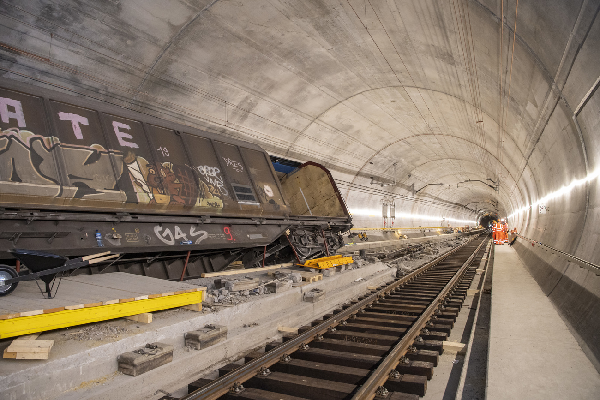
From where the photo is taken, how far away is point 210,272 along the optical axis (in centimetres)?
780

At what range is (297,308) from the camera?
21.4 ft

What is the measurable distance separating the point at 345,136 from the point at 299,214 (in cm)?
713

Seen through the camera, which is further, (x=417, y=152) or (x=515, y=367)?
(x=417, y=152)

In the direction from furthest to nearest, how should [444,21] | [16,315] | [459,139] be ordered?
1. [459,139]
2. [444,21]
3. [16,315]

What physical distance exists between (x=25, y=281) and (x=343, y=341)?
165 inches

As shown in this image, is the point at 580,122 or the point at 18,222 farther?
the point at 580,122

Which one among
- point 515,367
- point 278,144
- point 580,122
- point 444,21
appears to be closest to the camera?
point 515,367

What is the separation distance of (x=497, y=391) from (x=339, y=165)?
57.6ft

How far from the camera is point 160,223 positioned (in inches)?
245

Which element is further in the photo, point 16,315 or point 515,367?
point 515,367

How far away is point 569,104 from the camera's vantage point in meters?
6.07

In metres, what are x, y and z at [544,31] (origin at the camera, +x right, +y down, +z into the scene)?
(3.49, -2.41, 5.21)

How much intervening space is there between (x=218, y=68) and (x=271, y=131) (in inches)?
173

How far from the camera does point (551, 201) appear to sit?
1156 cm

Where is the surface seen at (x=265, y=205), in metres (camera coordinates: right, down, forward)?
(-0.81, 0.13, 8.49)

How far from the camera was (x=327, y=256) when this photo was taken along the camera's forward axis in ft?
33.8

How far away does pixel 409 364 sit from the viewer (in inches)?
165

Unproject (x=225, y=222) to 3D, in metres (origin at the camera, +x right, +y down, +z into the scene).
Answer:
(-1.48, 0.45, 7.28)

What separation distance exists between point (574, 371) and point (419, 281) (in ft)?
22.0

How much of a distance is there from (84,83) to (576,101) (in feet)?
34.3

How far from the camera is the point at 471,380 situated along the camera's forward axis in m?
4.07

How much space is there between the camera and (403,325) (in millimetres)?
5816
